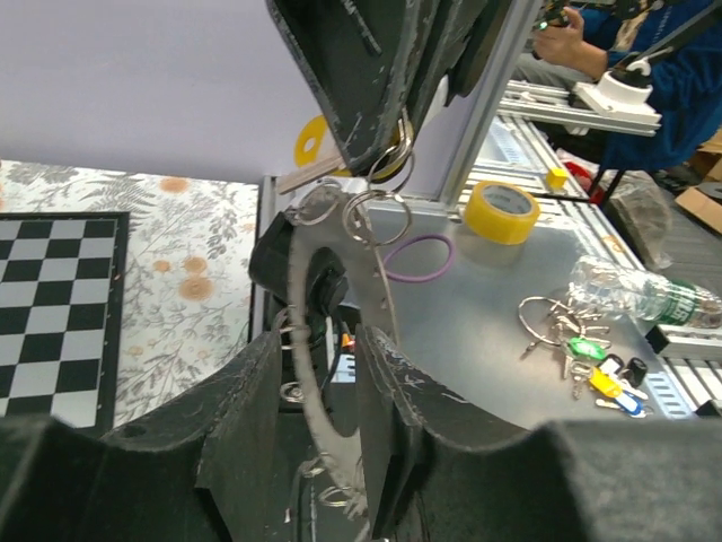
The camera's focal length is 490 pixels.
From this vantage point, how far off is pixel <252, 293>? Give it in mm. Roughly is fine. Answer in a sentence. Pixel <252, 293> sits about 573 millimetres away.
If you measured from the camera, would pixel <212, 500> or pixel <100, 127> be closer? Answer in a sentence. That's pixel <212, 500>.
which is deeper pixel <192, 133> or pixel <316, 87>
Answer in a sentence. Pixel <192, 133> is the more distant one.
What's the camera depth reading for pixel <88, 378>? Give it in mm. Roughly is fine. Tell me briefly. About 422 millimetres from the camera.
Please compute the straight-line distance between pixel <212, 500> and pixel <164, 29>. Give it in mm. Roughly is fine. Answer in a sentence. I get 675 millimetres.
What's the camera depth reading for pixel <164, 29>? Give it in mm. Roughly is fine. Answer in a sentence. It's 599 millimetres away.
